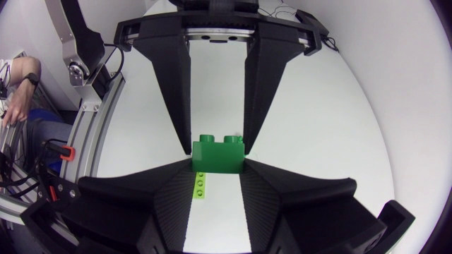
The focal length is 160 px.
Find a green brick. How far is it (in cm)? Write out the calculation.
Location: (219, 155)
Endpoints: (192, 153), (245, 155)
Size in pixels = √((245 - 192)² + (155 - 153)²) = 53 px
True size ≈ 3.3 cm
Distance = focal length × true size / size in pixels = 160 × 3.3 / 53 = 10.0 cm
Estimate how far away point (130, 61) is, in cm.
40.1
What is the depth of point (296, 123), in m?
0.349
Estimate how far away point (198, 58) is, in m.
0.426
